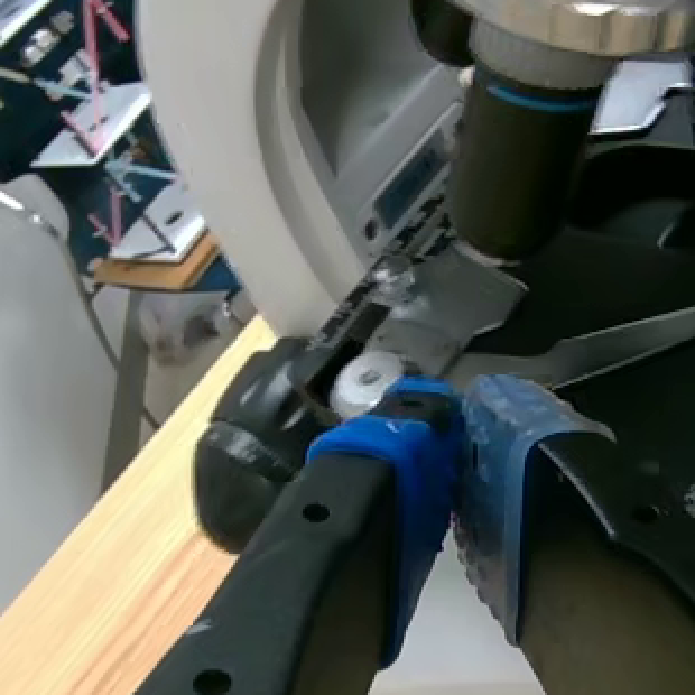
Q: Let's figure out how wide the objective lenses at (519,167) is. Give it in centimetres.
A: 2.0cm
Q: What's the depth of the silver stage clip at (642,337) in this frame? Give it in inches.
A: 6.1in
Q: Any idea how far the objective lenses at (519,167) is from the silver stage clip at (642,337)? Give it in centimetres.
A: 3.8cm
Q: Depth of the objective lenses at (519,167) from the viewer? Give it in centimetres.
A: 14.2cm
